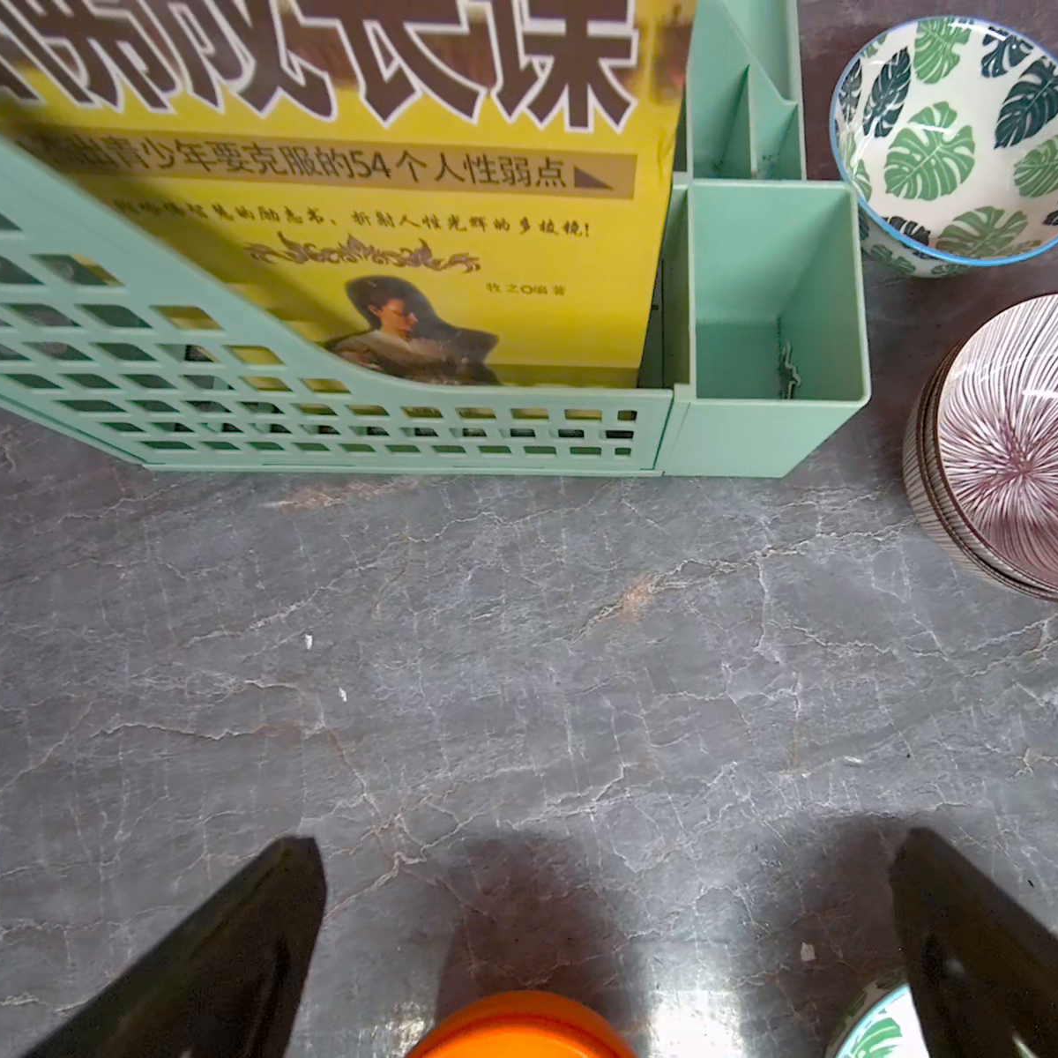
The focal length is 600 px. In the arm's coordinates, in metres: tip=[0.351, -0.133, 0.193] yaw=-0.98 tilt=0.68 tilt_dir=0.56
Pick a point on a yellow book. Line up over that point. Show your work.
Yellow book: pixel (407, 167)
Spot straight below the gripper: (596, 731)
Offset right in the image ≈ -0.043 m
Offset up in the image ≈ 0.131 m
Image right, in the arm's axes = (cos(yaw), sin(yaw)) = (cos(-0.98), sin(-0.98)) = (0.557, -0.830)
Image up, in the arm's axes = (-sin(yaw), cos(yaw)) = (0.830, 0.557)
Move = offset right × image right + offset up × image up = -0.043 × (0.557, -0.830) + 0.131 × (0.830, 0.557) = (0.085, 0.109) m
Target = tip + move = (0.351, -0.133) + (0.085, 0.109) = (0.436, -0.024) m
Distance to move = √(0.085² + 0.109²) = 0.138 m
Lined up already (within 0.02 m)? 0.138 ≥ 0.02, so no
